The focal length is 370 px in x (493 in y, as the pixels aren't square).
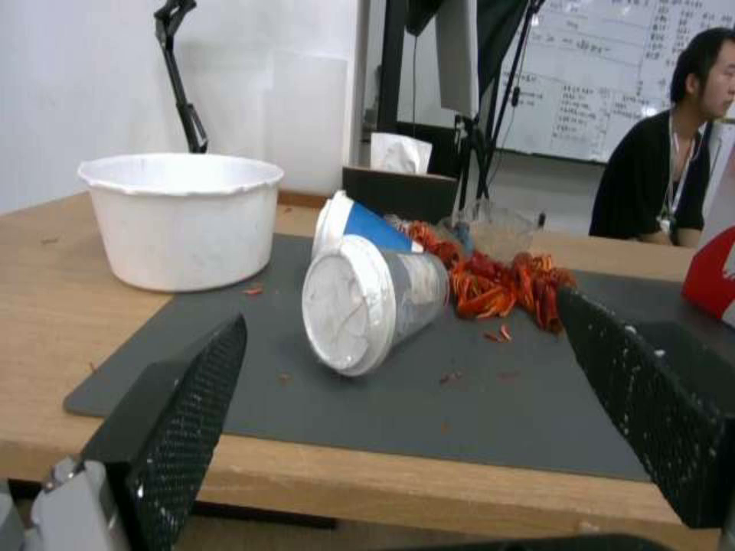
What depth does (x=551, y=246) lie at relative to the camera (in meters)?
0.76

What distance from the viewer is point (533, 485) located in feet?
0.79

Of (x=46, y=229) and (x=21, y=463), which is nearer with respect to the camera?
(x=21, y=463)

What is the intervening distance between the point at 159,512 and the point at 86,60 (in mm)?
997

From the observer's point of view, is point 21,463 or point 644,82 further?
point 644,82

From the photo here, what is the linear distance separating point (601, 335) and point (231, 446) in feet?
0.73

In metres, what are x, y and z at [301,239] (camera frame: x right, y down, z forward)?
(-0.108, -0.049, 0.615)

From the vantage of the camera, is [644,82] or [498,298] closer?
[498,298]

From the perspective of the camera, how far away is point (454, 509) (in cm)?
22.9

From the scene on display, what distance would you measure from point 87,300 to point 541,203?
2.98 meters

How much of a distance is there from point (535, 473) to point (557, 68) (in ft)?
8.79

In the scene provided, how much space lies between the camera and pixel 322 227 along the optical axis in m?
0.42

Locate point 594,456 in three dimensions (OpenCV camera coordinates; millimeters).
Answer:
(166, 97, 270)

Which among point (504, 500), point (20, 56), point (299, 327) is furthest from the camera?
point (20, 56)

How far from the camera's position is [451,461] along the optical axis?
10.02 inches

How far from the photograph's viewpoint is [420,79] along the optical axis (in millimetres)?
2585

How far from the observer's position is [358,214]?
17.49 inches

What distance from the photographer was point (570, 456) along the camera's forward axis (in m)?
0.27

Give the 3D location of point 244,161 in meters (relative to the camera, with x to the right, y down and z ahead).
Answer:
(-0.187, -0.135, 0.566)

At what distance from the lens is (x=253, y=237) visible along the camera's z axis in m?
0.45

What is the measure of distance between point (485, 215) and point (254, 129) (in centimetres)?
51.4

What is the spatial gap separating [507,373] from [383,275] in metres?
0.15

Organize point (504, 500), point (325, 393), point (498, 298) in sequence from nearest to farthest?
point (504, 500) < point (325, 393) < point (498, 298)
